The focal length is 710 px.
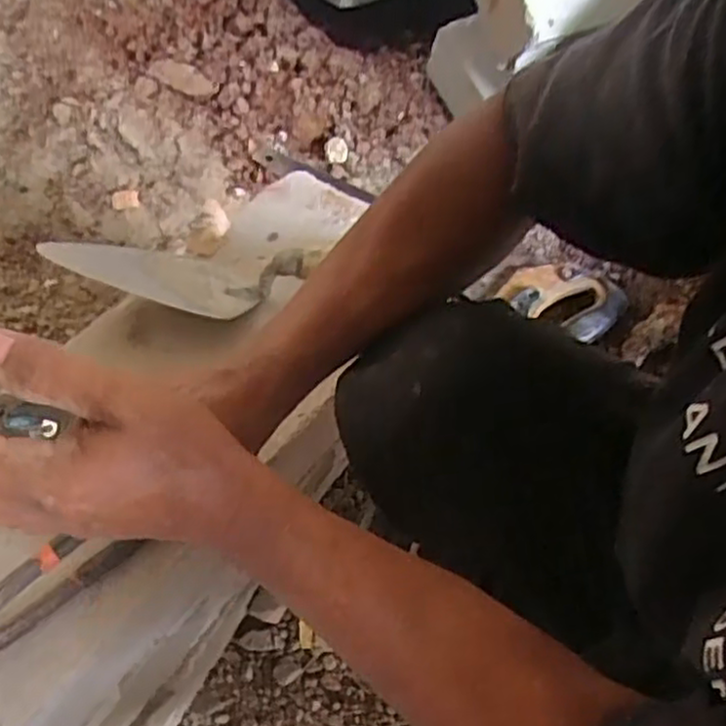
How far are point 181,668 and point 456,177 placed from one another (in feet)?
1.384

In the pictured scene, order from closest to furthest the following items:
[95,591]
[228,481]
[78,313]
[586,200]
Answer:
[228,481]
[586,200]
[95,591]
[78,313]

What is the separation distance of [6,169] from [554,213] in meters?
0.841

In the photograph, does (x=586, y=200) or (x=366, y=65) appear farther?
(x=366, y=65)

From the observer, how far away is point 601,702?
0.298 metres

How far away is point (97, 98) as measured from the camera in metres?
0.992

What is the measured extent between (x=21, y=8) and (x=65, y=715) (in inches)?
40.50

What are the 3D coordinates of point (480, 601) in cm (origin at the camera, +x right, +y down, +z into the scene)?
(5.3, 10.9, 31.5)

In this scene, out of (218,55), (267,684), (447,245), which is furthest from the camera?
(218,55)

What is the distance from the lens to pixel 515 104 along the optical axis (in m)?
0.380

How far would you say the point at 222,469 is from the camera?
284 millimetres

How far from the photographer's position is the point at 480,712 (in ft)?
0.905

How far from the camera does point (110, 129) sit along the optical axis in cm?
98.4

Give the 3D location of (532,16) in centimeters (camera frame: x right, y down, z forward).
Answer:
(19.4, -39.4, 88.7)

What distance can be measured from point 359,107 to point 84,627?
0.812 meters

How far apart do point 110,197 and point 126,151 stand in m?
0.068

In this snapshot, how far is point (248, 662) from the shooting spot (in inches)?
24.76

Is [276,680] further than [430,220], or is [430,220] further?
[276,680]

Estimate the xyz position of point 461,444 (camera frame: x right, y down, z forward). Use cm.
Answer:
(5.2, 4.5, 38.1)

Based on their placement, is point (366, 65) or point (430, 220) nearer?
point (430, 220)

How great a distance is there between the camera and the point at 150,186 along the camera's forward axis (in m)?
0.973

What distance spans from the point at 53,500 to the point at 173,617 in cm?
26.7

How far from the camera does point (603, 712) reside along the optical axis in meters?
0.291
